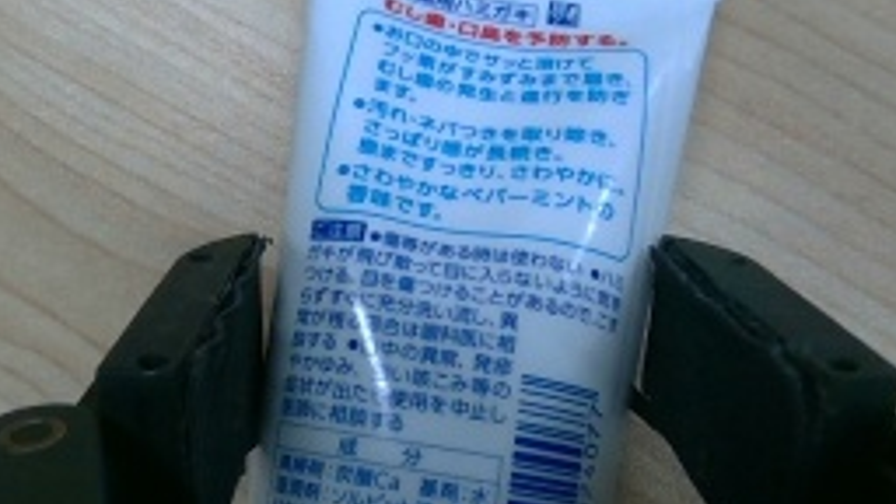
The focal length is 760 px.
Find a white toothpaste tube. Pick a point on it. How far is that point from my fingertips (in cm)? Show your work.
Where the fingertips would meet: at (450, 285), depth ≈ 11.2 cm
White toothpaste tube: at (502, 54), depth ≈ 9.0 cm
Forward = object depth − fingertip depth = 9.0 − 11.2 = -2.2 cm
Right of the fingertips ≈ 0.4 cm
Down from the fingertips ≈ -2.9 cm
Total distance = √(forward² + right² + down²) = √((-2.2)² + 0.4² + (-2.9)²) = 3.7 cm
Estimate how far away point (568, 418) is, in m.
0.087
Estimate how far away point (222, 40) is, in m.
0.118
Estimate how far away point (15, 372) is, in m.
0.114
